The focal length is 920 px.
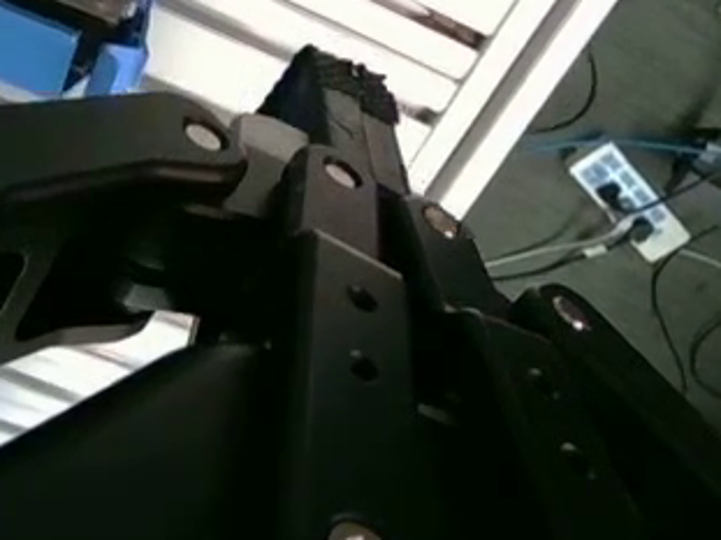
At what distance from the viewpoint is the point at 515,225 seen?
1488mm

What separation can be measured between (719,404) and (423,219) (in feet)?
5.668

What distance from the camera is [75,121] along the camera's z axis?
0.099 m

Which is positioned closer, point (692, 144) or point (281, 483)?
point (281, 483)

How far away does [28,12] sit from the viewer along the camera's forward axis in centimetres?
20.0

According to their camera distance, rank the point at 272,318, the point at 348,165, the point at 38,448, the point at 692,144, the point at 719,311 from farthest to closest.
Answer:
1. the point at 719,311
2. the point at 692,144
3. the point at 348,165
4. the point at 272,318
5. the point at 38,448

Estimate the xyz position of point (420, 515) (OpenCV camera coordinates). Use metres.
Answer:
(0.004, 0.019, 0.074)

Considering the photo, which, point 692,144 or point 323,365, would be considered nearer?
point 323,365

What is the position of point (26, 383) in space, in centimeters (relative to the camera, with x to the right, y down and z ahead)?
(-18.1, 6.2, 49.5)

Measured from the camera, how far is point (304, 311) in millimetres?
88

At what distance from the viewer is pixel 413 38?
1.245ft

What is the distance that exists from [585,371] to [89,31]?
5.69 inches

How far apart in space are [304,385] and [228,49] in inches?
12.65

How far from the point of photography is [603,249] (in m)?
1.500

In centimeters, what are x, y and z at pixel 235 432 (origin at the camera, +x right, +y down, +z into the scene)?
(-1.1, 1.4, 8.1)

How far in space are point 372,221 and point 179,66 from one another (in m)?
0.287

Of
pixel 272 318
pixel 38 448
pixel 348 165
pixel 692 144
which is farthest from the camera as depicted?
pixel 692 144

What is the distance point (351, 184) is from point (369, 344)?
0.135 feet

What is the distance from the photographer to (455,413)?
9.9cm

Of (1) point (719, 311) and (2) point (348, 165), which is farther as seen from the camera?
(1) point (719, 311)

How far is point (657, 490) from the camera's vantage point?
0.107 metres

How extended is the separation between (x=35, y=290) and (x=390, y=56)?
0.305 m

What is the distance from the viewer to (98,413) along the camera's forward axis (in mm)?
75
